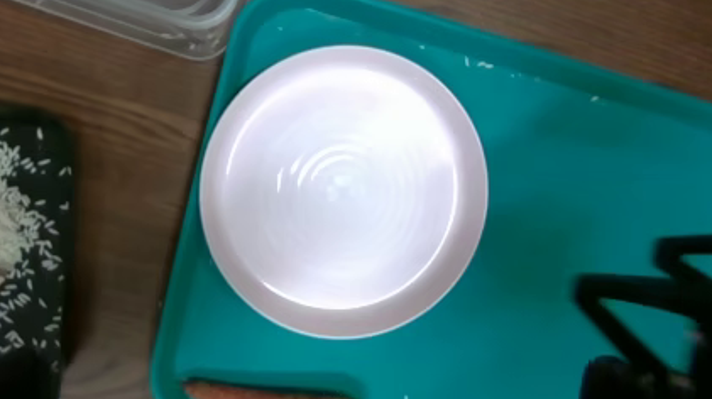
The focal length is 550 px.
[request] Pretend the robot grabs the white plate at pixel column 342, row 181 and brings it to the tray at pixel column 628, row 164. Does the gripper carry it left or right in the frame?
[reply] right
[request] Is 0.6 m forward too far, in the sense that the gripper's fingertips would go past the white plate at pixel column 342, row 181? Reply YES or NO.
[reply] YES
